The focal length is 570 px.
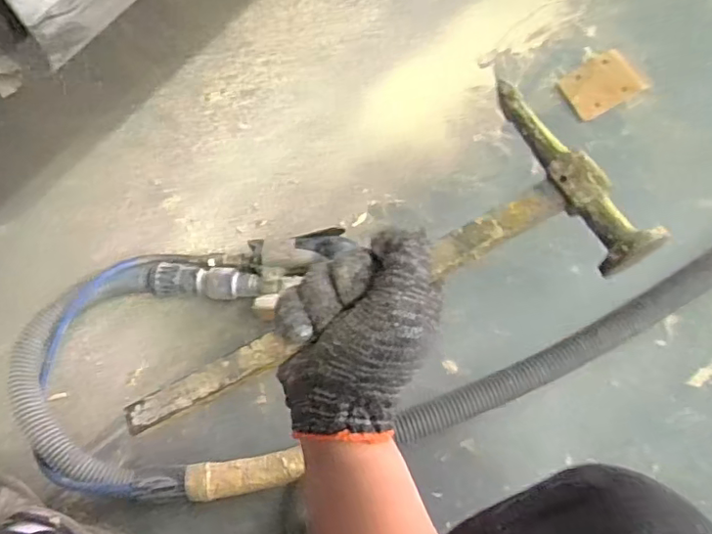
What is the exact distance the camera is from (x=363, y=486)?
316 mm

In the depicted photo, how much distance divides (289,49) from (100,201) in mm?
347

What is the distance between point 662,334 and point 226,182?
1.974ft

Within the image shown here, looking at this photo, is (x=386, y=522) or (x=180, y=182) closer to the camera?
(x=386, y=522)

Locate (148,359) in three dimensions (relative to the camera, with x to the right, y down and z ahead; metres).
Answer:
(-0.274, 0.121, 0.728)

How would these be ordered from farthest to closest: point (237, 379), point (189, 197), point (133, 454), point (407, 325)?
point (189, 197) → point (133, 454) → point (237, 379) → point (407, 325)

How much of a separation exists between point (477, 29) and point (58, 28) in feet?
2.050

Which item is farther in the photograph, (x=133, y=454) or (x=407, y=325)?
(x=133, y=454)

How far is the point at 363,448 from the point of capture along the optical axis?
1.036ft

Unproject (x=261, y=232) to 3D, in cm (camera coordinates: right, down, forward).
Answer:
(-13.0, -4.6, 77.1)

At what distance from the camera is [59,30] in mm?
389

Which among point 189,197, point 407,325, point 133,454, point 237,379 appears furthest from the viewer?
point 189,197

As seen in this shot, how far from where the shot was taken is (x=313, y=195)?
782 mm

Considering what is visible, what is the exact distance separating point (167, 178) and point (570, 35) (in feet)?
1.990

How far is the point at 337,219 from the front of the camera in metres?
0.777

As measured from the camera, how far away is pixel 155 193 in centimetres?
77.4

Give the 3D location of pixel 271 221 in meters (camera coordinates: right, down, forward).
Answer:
(-0.116, -0.061, 0.773)

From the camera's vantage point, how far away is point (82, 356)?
0.725 meters

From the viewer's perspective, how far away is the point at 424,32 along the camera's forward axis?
2.793ft

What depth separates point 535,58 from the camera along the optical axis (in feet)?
2.772

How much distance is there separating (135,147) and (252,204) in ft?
0.621

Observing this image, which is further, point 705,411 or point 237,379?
point 705,411

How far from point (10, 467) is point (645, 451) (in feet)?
2.623
